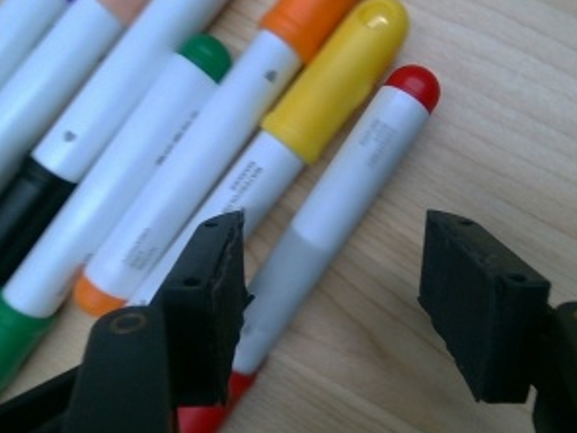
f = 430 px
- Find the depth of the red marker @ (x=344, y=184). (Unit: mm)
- 106 millimeters
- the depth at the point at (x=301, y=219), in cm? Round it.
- 11 centimeters
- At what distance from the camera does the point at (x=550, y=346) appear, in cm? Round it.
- 7 centimeters
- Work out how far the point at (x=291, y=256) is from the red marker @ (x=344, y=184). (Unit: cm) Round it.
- 2 centimeters
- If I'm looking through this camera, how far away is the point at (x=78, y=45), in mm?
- 116 millimeters
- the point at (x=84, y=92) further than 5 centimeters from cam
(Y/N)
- Y
